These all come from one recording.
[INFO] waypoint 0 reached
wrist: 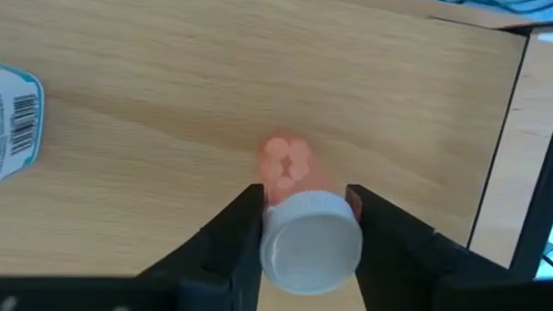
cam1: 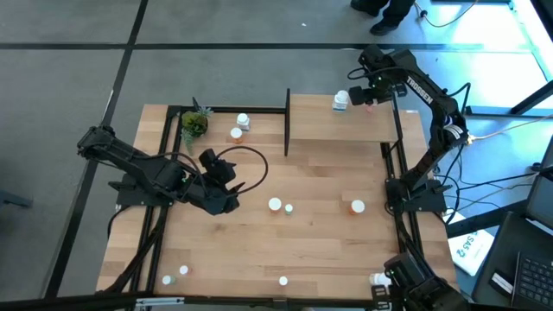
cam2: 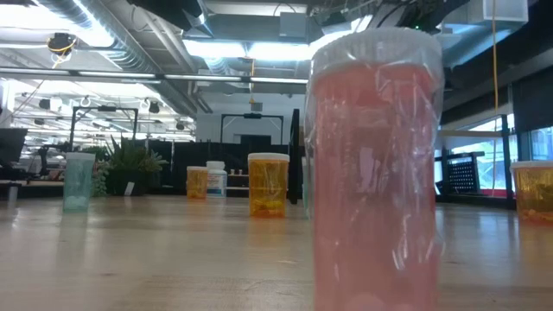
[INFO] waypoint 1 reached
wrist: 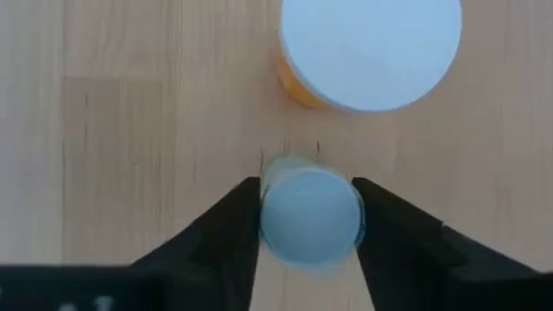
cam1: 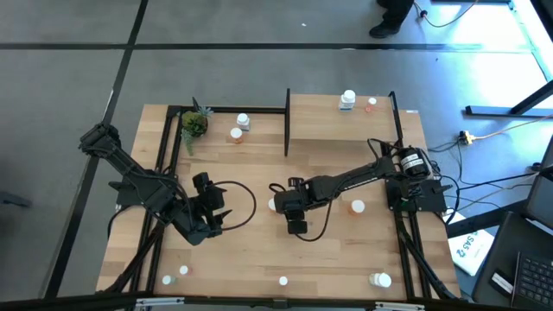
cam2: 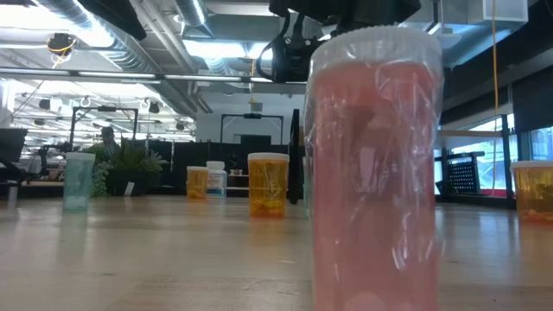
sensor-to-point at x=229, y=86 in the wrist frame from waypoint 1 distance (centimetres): 14.9
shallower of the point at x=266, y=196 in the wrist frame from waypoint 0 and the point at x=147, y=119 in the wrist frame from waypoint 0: point at x=266, y=196 in the wrist frame from waypoint 0
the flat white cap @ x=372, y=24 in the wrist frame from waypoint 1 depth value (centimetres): 8.5
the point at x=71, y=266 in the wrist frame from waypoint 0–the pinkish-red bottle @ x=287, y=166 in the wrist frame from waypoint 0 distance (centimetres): 9.8
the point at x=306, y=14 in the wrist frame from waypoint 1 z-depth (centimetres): 8.4
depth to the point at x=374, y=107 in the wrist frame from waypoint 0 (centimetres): 14.1
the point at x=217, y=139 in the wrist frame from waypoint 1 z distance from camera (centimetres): 15.1
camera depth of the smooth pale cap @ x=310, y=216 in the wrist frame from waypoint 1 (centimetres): 9.0
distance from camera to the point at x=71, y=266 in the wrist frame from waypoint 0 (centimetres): 14.7
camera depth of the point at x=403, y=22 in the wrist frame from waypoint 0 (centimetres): 13.5
